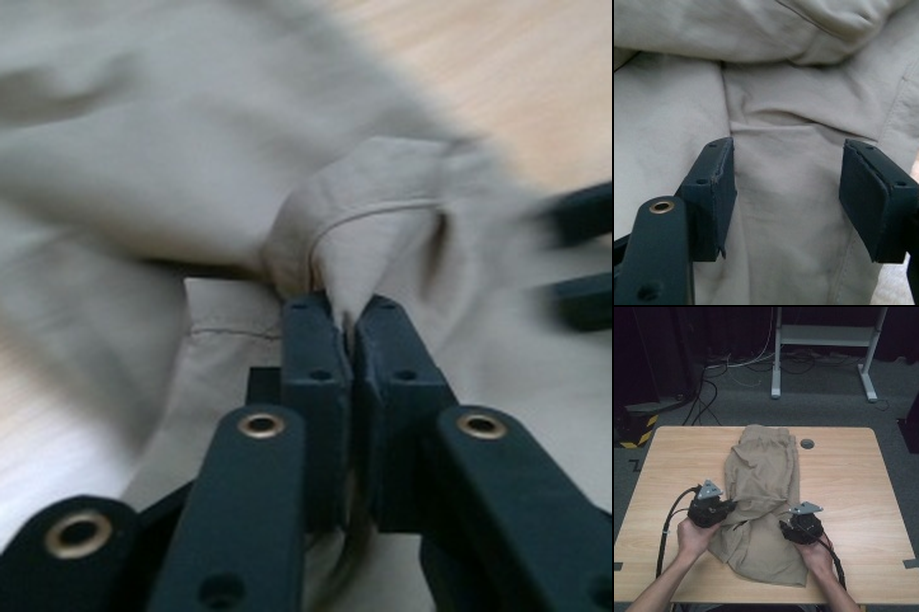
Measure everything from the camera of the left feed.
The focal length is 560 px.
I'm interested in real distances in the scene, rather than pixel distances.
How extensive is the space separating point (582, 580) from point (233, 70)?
0.28 meters

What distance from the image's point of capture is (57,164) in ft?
0.72

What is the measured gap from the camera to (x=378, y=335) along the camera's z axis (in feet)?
0.33

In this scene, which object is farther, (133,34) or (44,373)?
(133,34)

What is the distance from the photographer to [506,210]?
254mm

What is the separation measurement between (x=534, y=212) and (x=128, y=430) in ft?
0.65

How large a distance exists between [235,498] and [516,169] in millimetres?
256

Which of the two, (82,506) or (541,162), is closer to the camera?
(82,506)

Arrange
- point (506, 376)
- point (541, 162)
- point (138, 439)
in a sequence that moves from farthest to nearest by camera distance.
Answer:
point (541, 162) > point (506, 376) > point (138, 439)

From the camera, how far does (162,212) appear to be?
211mm

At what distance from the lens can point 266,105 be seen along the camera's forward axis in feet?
0.86

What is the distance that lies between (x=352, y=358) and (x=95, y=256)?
148 millimetres

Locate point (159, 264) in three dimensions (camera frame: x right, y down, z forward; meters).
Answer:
(-0.059, -0.017, 0.218)

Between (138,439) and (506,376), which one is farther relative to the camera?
(506,376)

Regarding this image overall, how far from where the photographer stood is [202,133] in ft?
0.80

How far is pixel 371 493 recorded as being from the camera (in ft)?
0.27

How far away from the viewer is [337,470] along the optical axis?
82mm

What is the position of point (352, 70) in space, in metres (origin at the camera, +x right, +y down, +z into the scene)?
(0.024, -0.123, 0.289)

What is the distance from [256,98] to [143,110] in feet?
0.18

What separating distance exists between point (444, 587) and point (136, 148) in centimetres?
20.8

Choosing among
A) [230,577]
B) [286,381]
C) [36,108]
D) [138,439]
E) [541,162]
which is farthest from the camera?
[541,162]

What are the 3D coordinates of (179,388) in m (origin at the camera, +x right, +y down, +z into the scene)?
(-0.041, 0.027, 0.180)

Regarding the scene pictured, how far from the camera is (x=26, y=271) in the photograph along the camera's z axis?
0.677 feet
